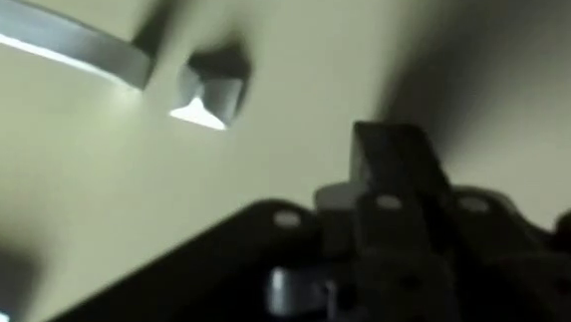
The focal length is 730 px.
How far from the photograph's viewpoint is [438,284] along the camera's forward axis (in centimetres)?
10.0

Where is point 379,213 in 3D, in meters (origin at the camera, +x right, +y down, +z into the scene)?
(0.016, 0.009, 0.125)

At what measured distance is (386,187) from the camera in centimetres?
13.5

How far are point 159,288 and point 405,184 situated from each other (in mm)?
55

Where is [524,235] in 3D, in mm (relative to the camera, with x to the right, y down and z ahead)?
(38, 12, 121)

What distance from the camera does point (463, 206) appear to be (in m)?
0.129

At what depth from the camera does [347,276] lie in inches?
4.89

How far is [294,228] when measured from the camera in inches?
4.67

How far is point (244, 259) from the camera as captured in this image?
0.110 m

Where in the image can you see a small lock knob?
(209, 90)

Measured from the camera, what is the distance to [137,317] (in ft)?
0.316

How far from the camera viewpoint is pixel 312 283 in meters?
0.124
